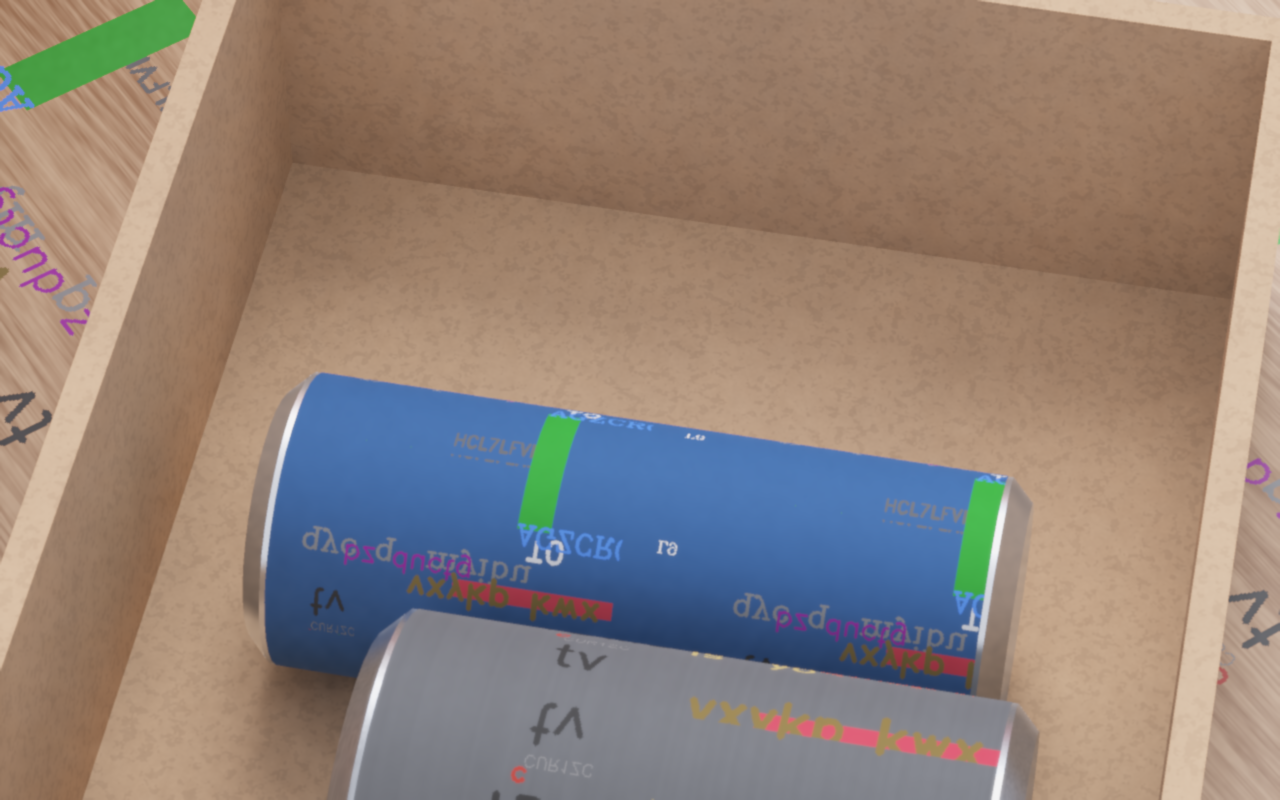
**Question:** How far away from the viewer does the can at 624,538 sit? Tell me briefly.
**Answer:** Looks like 77.8 cm.

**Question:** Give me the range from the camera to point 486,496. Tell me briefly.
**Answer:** Roughly 78.2 cm.

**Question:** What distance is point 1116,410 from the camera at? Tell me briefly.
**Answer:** Maybe 86.1 cm.

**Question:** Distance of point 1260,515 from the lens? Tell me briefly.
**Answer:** Roughly 84.9 cm.

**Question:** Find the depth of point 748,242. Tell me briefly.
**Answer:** That's 88.9 cm.

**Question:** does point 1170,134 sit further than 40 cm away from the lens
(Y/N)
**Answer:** Y

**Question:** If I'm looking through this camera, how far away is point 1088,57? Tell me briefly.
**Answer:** Its depth is about 83.6 cm.

